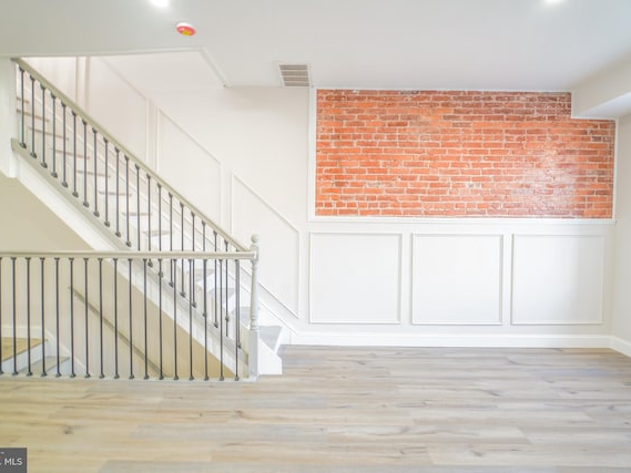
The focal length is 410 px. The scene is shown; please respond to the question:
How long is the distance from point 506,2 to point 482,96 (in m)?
1.77

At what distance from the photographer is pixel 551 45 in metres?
3.14

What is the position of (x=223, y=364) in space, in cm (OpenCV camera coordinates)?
(-75, 105, 332)

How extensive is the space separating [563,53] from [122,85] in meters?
4.13

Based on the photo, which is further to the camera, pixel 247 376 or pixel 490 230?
pixel 490 230

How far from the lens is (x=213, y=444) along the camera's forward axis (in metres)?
2.28

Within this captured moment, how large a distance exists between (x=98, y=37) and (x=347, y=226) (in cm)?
268

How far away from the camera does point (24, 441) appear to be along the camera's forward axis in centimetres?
225

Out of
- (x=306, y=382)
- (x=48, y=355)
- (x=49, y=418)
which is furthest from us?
(x=48, y=355)

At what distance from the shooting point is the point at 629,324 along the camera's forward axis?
4082 millimetres

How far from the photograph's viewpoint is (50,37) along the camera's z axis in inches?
116

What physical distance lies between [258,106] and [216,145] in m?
0.59

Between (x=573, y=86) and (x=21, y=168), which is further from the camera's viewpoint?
(x=573, y=86)

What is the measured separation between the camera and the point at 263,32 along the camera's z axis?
2934 millimetres

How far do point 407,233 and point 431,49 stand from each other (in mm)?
1764

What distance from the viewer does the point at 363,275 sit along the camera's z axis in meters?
4.26

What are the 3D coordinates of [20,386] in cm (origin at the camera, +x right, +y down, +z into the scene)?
(-217, 110, 295)

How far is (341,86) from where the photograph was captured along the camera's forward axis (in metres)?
4.16

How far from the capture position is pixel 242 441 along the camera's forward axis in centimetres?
233

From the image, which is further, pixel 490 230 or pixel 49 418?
pixel 490 230

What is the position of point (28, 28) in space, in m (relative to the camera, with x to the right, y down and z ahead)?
(-2.02, -1.46, 2.82)

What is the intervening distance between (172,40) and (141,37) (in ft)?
0.71

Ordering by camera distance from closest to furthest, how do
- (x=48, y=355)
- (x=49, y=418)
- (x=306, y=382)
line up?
(x=49, y=418)
(x=306, y=382)
(x=48, y=355)
